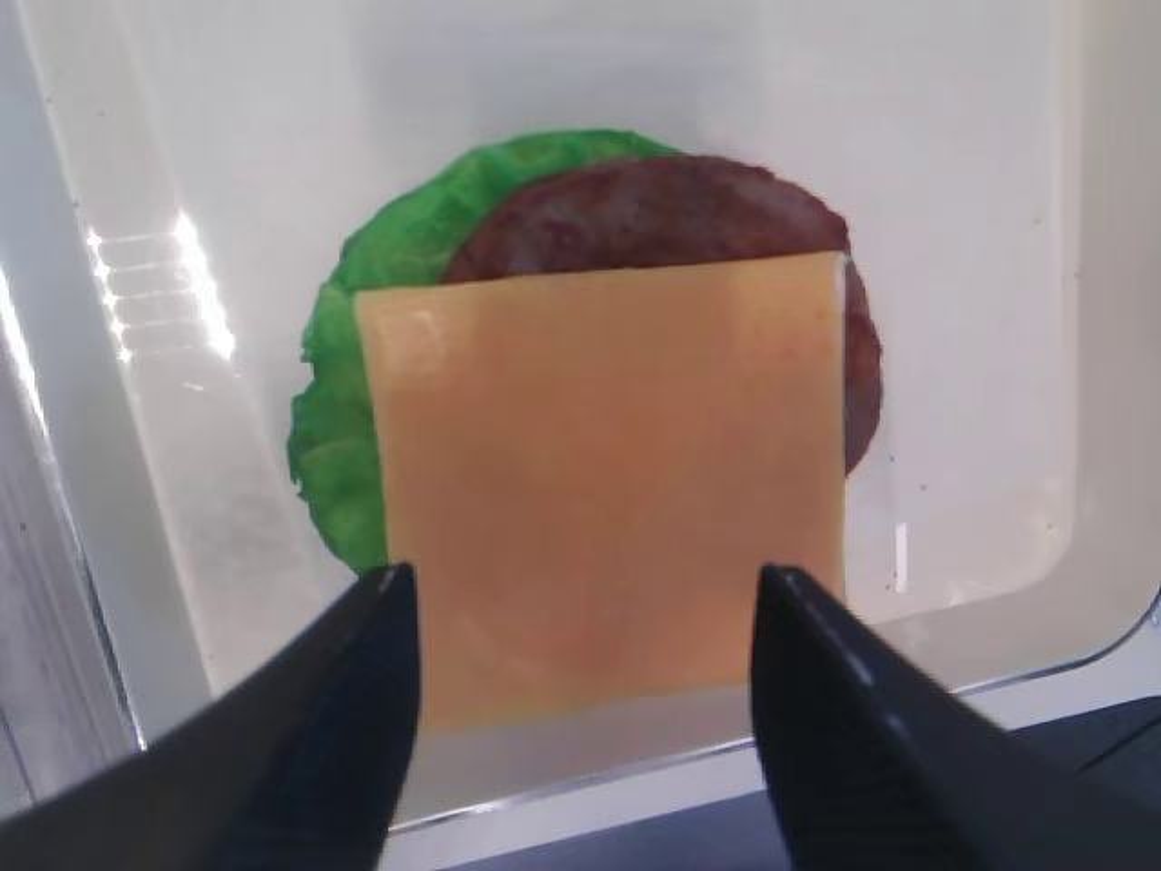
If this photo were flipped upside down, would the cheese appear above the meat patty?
yes
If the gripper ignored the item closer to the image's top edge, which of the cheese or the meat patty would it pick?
the cheese
